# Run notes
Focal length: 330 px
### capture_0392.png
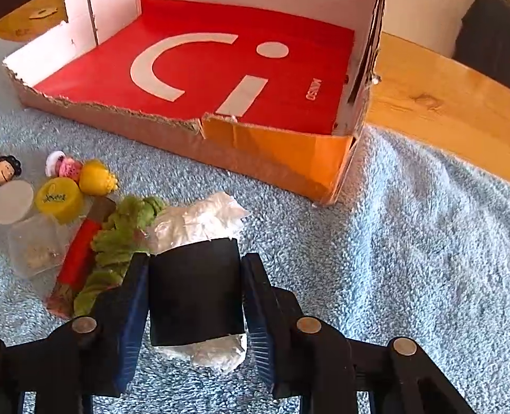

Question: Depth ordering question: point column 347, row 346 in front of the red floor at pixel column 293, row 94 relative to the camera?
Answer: Yes.

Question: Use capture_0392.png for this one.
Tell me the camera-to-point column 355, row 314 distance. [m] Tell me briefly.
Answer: Around 0.153 m.

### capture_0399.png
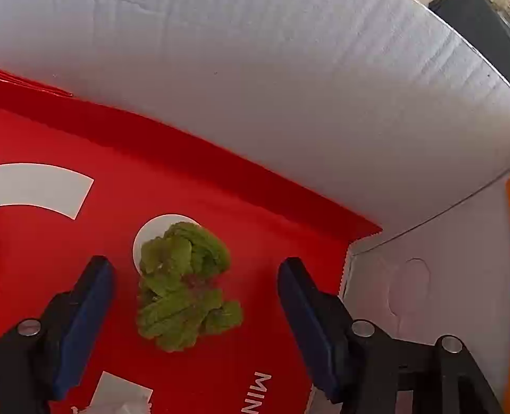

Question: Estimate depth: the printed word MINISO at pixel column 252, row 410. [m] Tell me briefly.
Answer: It's roughly 0.124 m from the lens.

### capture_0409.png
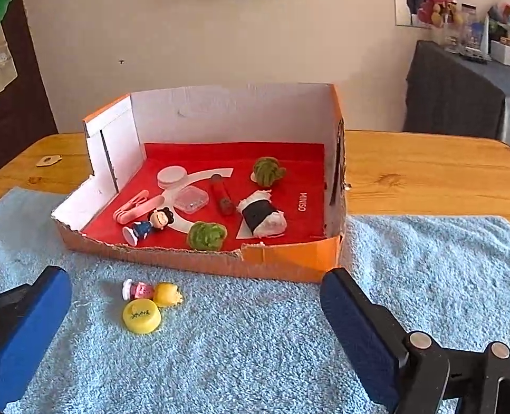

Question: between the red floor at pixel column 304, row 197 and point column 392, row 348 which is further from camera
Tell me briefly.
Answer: I'd go with the red floor at pixel column 304, row 197.

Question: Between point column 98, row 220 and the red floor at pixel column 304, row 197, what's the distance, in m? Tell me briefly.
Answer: Estimated: 0.236 m.

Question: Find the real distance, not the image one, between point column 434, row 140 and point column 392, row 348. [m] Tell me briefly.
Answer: My estimate is 0.501 m.

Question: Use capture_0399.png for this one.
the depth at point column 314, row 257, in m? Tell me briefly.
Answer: I'd say 0.159 m.

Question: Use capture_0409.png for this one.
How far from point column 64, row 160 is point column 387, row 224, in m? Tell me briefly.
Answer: Estimated: 0.519 m.

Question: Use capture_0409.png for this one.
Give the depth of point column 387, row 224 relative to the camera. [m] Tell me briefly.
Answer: Its depth is about 0.315 m.

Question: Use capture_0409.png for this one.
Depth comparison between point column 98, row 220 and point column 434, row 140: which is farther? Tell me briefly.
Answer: I think point column 434, row 140.

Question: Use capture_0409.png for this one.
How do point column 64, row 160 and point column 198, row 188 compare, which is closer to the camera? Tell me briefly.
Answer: Point column 198, row 188 is the nearer one.

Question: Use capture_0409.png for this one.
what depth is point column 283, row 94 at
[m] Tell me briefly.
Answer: It's 0.381 m away.

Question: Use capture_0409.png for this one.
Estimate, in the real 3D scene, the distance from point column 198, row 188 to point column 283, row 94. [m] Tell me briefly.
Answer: Straight line: 0.156 m.

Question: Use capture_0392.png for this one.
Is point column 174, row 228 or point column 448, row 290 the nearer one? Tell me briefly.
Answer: That's point column 174, row 228.

